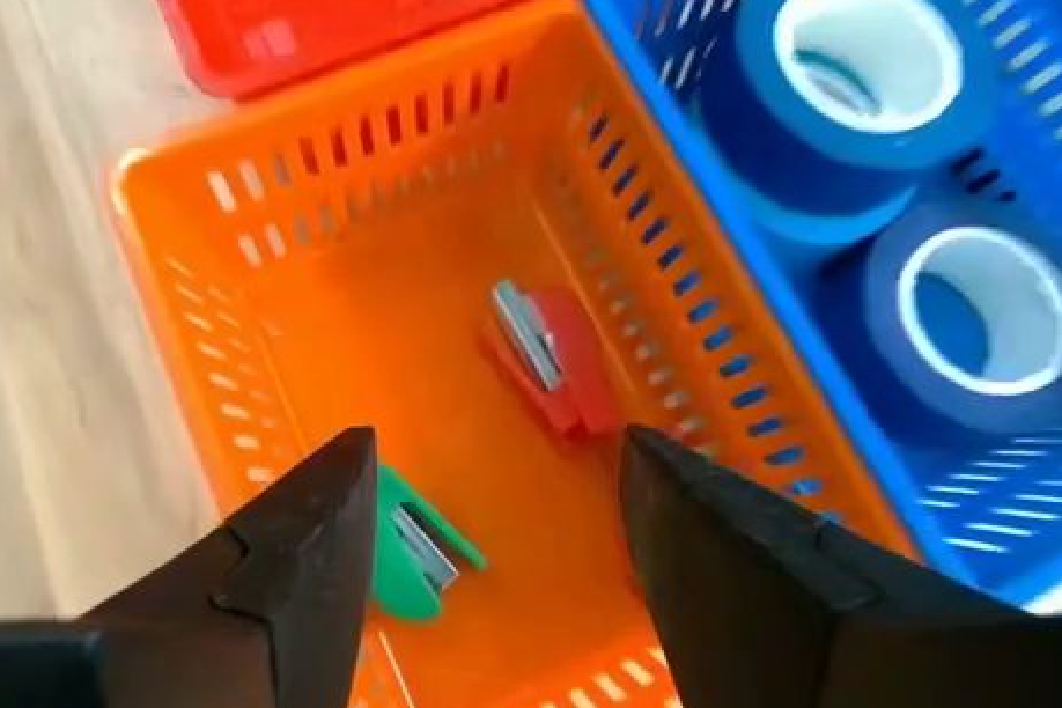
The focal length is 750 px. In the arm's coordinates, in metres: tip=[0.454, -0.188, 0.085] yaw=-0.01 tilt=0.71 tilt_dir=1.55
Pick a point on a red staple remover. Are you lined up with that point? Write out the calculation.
Red staple remover: pixel (544, 357)
Where the gripper would land if it went straight down: (473, 517)
Error right in the image ≈ 0.018 m
Error up in the image ≈ 0.040 m
Image right, in the arm's axes = (cos(yaw), sin(yaw)) = (cos(-0.01), sin(-0.01)) = (1.000, -0.010)
Image up, in the arm's axes = (-sin(yaw), cos(yaw)) = (0.010, 1.000)
Move = error right * image right + error up * image up = 0.018 * (1.000, -0.010) + 0.040 * (0.010, 1.000) = (0.018, 0.040) m
Goal = tip + move = (0.454, -0.188) + (0.018, 0.040) = (0.472, -0.148) m
Length of the move = sqrt(0.018^2 + 0.040^2) = 0.044 m
Lined up (within 0.02 m)? 0.044 >= 0.02, so no
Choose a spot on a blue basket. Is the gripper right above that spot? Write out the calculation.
Blue basket: pixel (1051, 160)
Where the gripper would land if it went straight down: (473, 517)
Error right in the image ≈ 0.147 m
Error up in the image ≈ 0.086 m
Image right, in the arm's axes = (cos(yaw), sin(yaw)) = (cos(-0.01), sin(-0.01)) = (1.000, -0.010)
Image up, in the arm's axes = (-sin(yaw), cos(yaw)) = (0.010, 1.000)
Move = error right * image right + error up * image up = 0.147 * (1.000, -0.010) + 0.086 * (0.010, 1.000) = (0.148, 0.085) m
Goal = tip + move = (0.454, -0.188) + (0.148, 0.085) = (0.602, -0.103) m
Length of the move = sqrt(0.148^2 + 0.085^2) = 0.171 m
Lined up (within 0.02 m)? 0.171 >= 0.02, so no
